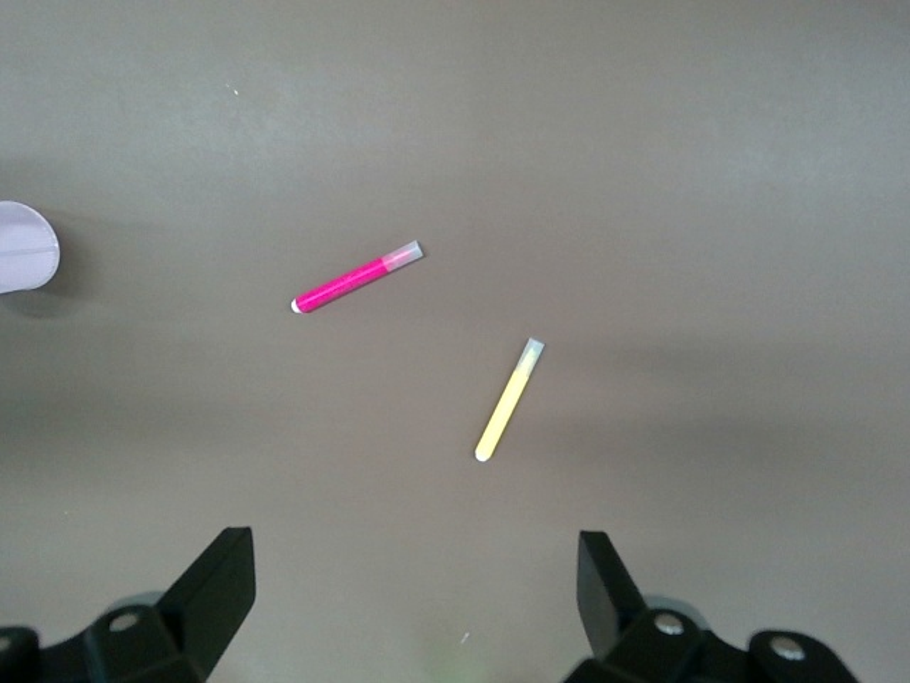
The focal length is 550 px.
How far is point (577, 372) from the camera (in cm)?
53.5
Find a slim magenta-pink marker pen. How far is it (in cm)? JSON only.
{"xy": [380, 266], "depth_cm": 50.7}
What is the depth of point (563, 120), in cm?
48.3
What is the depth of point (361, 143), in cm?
49.1
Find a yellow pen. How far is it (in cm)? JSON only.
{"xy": [522, 370], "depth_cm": 53.0}
